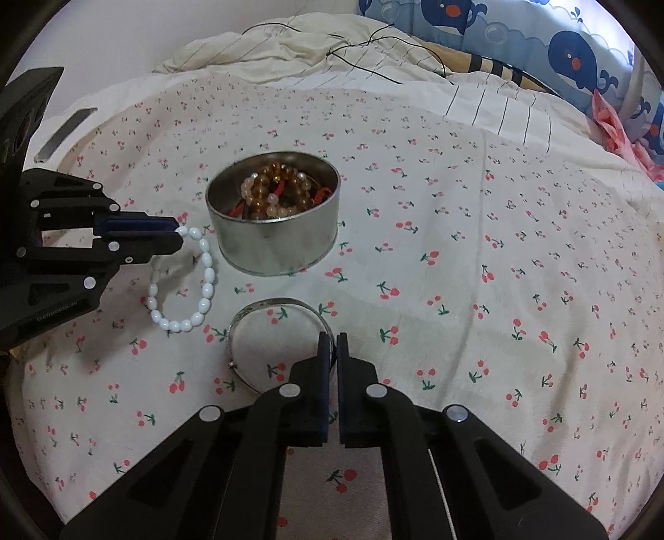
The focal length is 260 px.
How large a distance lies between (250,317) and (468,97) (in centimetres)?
56.0

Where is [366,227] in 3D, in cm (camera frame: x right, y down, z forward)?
(2.6, -4.1, 20.1)

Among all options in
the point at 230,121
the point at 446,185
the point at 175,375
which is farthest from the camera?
the point at 230,121

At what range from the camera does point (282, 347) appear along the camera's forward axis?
0.141 m

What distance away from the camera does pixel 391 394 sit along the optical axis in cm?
7.5

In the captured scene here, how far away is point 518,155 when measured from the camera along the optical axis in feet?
0.865

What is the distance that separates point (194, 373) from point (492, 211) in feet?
0.907

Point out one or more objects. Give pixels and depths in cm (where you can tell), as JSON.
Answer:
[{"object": "white bead bracelet", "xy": [206, 288]}, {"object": "thin silver bangle", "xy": [264, 305]}, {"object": "whale-print pillow", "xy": [560, 46]}, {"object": "round metal tin", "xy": [274, 245], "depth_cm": 15.3}]

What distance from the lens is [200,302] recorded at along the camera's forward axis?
156 millimetres

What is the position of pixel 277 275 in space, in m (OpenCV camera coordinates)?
(-0.038, -0.003, 0.172)

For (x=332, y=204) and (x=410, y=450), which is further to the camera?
(x=332, y=204)

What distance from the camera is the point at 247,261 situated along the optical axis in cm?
16.5

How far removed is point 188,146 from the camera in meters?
0.276

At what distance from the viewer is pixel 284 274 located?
17.2 centimetres

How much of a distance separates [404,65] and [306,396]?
0.787m

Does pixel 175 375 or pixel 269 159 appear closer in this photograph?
pixel 175 375

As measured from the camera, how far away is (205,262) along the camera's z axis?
0.563 feet

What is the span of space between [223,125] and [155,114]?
0.524ft
